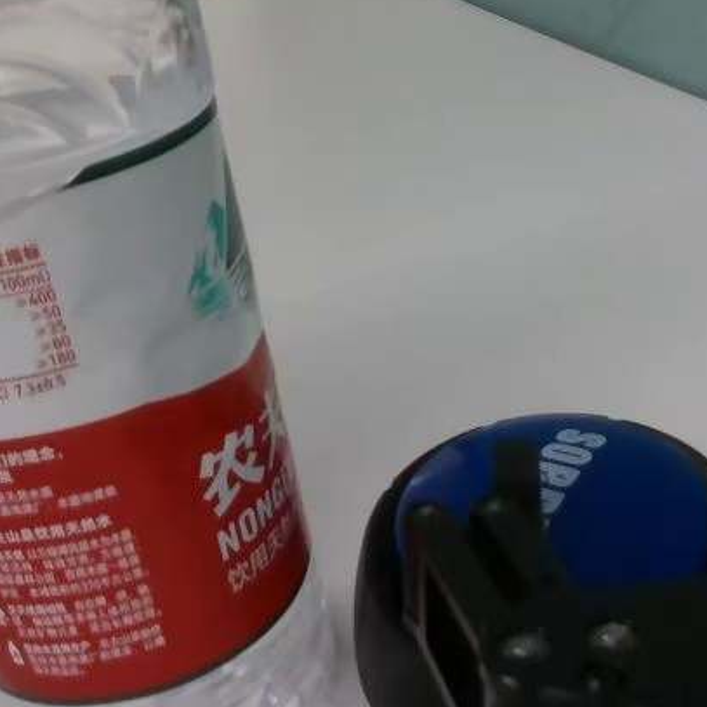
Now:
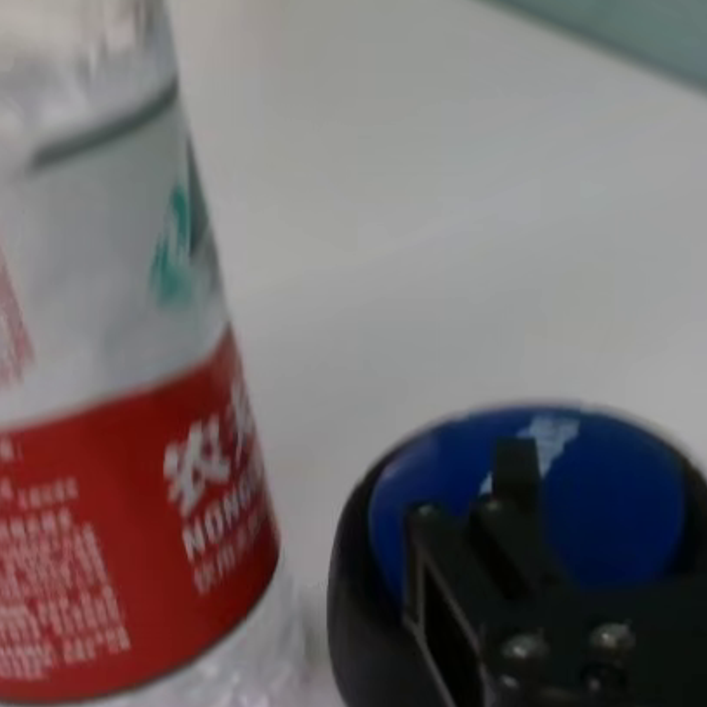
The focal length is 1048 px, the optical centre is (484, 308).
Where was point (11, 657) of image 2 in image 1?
[48, 654]
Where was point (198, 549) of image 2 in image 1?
[233, 550]
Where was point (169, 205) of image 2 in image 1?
[207, 219]
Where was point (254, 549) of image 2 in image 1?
[286, 551]
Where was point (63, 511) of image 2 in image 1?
[102, 512]
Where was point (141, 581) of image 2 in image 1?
[176, 581]
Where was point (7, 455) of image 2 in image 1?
[48, 457]
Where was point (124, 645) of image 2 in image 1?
[159, 642]
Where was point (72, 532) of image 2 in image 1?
[110, 532]
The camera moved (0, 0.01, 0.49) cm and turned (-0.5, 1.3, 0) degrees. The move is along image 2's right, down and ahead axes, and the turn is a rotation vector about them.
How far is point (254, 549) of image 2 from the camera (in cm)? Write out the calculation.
Match in image 1: (286, 551)
Lens distortion: small
With the camera's turn undone = (286, 551) rotated by (0.5, -1.3, 0) degrees = (262, 542)
Shift in x = 262 - 254 = 8 px, too small to triangulate
Depth ≈ 18.8 cm
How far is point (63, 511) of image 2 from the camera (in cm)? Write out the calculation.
Match in image 1: (102, 512)
Lens distortion: small
With the camera's turn undone = (102, 512) rotated by (0.5, -1.3, 0) degrees = (75, 504)
Shift in x = 75 - 63 = 12 px
Pixels from centre = 75 - 484 = -409 px
Depth = (focal length × move right - pixels from centre × move ahead) / shift = (1048 × 0 - (-409) × 0.49) / 12 = (0 - (-200.41)) / 12 = 200.41 / 12 = 16.7 cm
